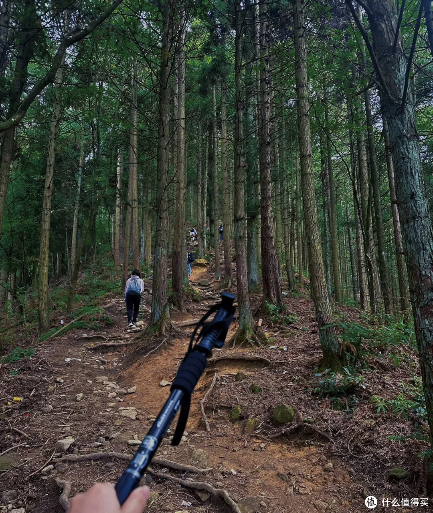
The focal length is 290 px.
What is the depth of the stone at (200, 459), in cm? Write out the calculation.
Opposite edges: (200, 448), (200, 467)
Physical size ≈ 21.6 cm
Size in the image = 467 − 448 = 19 px
Depth = focal length × physical size ÷ size in the image = 290 × 21.6 ÷ 19 = 329.7 cm
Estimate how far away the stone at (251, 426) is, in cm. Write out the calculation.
Opposite edges: (257, 418), (244, 433)
Physical size ≈ 28.3 cm
Size in the image = √((257 − 244)² + (433 − 418)²) = 20 px
Depth = focal length × physical size ÷ size in the image = 290 × 28.3 ÷ 20 = 410.4 cm
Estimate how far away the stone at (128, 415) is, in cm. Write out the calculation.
Opposite edges: (120, 411), (136, 417)
Physical size ≈ 26.8 cm
Size in the image = √((136 − 120)² + (417 − 411)²) = 17 px
Depth = focal length × physical size ÷ size in the image = 290 × 26.8 ÷ 17 = 457.2 cm
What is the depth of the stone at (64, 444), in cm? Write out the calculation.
Opposite edges: (70, 436), (59, 451)
Physical size ≈ 22.2 cm
Size in the image = √((70 − 59)² + (451 − 436)²) = 19 px
Depth = focal length × physical size ÷ size in the image = 290 × 22.2 ÷ 19 = 338.8 cm
